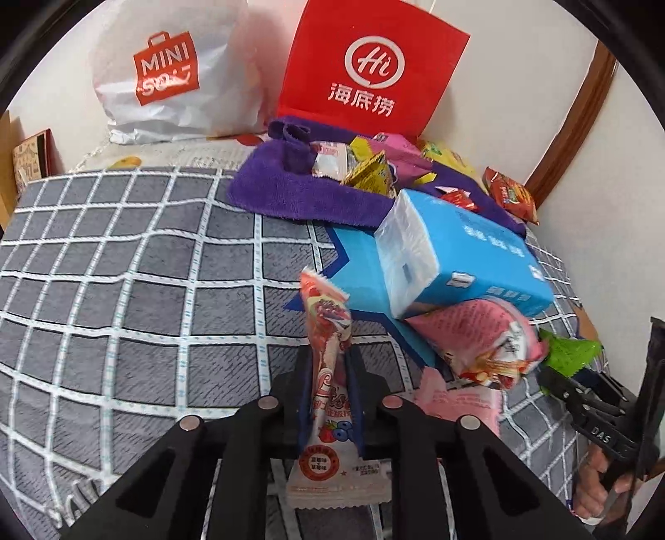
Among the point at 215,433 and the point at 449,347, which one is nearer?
the point at 215,433

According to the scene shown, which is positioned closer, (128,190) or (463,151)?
(128,190)

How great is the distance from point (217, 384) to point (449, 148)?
59.4 centimetres

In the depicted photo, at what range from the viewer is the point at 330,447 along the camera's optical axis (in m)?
0.09

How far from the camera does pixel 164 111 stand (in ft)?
0.71

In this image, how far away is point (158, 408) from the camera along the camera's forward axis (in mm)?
92

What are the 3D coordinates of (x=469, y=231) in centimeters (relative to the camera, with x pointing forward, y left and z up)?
(15.9, -10.1, 4.0)

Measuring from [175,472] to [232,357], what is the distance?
8.1cm

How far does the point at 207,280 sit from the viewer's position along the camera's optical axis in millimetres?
146

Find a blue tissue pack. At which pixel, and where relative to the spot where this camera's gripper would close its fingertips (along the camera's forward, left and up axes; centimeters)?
(465, 257), offset (1.1, -8.5, 5.4)

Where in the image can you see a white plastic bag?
[166,70]

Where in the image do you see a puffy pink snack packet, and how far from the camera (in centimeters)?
[478,340], 12.7 centimeters

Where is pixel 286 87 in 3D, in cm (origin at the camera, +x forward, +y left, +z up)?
(26.8, 5.7, 27.6)

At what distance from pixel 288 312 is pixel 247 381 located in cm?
4.8

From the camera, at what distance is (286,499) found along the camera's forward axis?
0.08m

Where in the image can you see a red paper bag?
(373, 67)

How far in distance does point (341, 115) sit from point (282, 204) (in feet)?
0.76

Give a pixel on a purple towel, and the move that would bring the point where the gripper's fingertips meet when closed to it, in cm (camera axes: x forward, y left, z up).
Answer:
(291,191), offset (4.9, 2.7, 10.7)

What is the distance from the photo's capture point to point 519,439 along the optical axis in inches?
4.79

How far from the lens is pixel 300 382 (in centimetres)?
8.8

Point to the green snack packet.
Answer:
(569, 353)

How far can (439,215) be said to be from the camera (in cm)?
16.1
